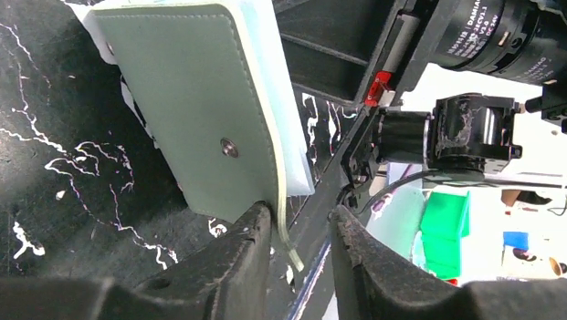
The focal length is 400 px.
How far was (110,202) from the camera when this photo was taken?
17.0 cm

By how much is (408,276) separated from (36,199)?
0.132m

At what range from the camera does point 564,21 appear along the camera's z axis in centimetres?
19.0

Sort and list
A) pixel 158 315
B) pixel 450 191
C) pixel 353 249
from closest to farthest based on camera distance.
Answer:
1. pixel 158 315
2. pixel 353 249
3. pixel 450 191

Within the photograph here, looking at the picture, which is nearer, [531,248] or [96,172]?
[96,172]

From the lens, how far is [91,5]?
157 millimetres

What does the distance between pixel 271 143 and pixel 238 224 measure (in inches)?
1.12

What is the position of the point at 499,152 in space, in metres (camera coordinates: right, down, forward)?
(0.209, -0.007, 0.368)

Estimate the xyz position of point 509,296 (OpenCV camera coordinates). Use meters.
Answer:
(0.019, 0.011, 0.032)

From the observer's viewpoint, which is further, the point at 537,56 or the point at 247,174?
the point at 537,56

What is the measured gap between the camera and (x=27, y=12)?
137mm

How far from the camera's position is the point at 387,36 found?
176 millimetres

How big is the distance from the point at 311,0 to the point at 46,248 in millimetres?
146

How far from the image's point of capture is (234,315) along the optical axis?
0.241 feet

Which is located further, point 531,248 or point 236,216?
point 531,248

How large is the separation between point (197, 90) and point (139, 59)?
0.094ft

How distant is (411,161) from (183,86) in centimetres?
35.6

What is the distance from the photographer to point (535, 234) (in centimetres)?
257.5

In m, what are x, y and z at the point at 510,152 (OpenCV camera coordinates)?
(0.218, -0.007, 0.365)

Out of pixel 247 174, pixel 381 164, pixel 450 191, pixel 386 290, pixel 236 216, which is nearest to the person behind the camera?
pixel 386 290

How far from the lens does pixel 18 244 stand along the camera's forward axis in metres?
0.140

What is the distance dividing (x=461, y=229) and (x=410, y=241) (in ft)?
0.451

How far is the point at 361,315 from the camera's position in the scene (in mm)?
66
